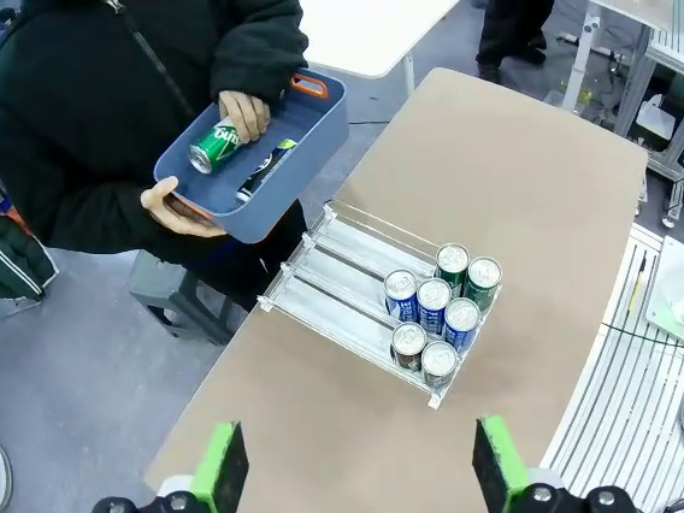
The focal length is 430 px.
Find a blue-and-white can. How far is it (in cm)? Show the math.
Location: (400, 286)
Edge pixels: (385, 296), (416, 296)
Apparent span = 416 - 385 = 31 px
Actual span: about 4.5 cm
Distance from the camera = focal length * actual span / apparent span = 430 * 4.5 / 31 = 62.4 cm
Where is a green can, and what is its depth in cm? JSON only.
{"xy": [483, 277], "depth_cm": 63.5}
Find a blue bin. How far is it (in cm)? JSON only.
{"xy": [308, 95], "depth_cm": 65.5}
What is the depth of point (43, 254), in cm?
190.9
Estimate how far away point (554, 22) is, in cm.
242.2
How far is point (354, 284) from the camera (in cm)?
81.0
